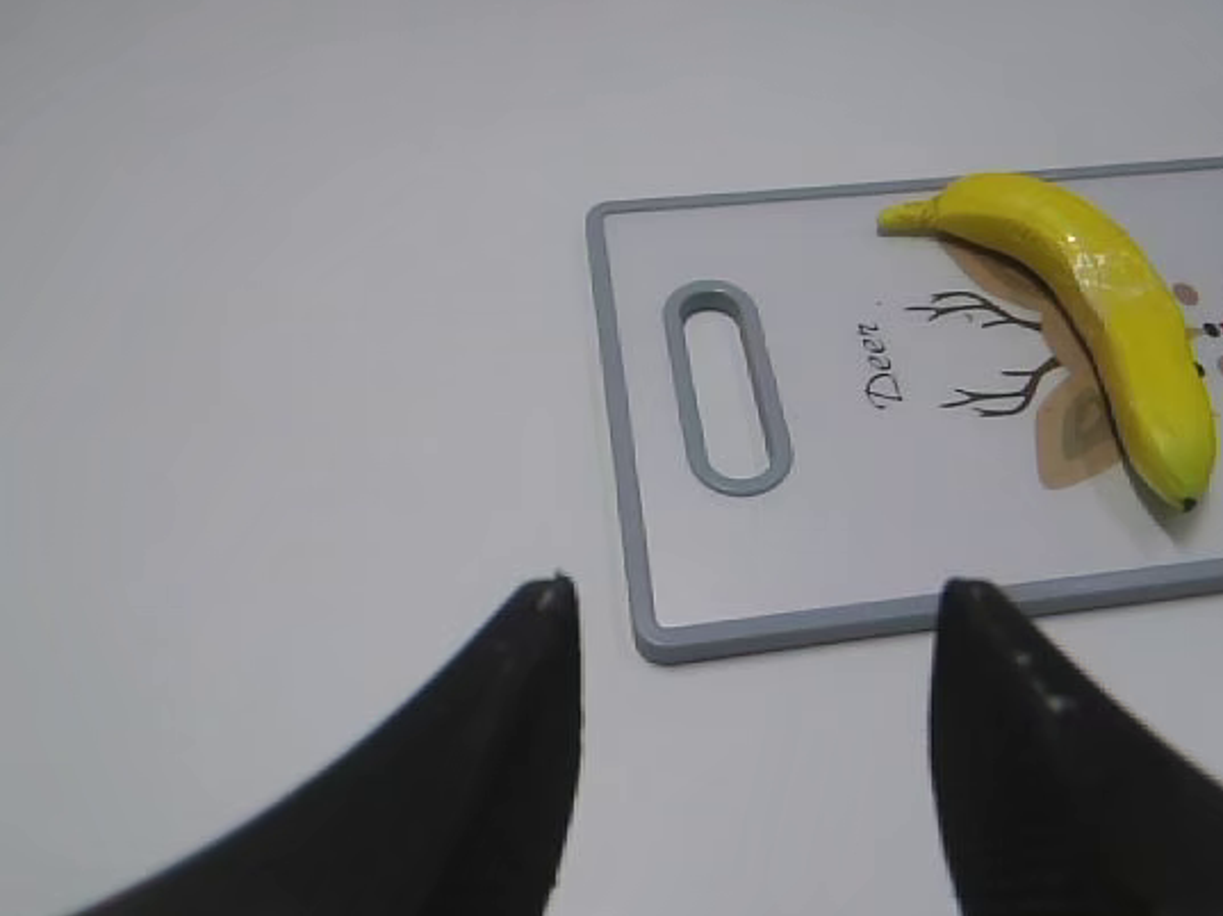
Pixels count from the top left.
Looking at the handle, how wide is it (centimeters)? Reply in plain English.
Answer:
3.9 cm wide.
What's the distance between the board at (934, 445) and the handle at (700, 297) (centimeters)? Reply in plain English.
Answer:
My estimate is 11.9 cm.
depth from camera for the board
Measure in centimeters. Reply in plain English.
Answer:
I'd estimate 42.7 cm.
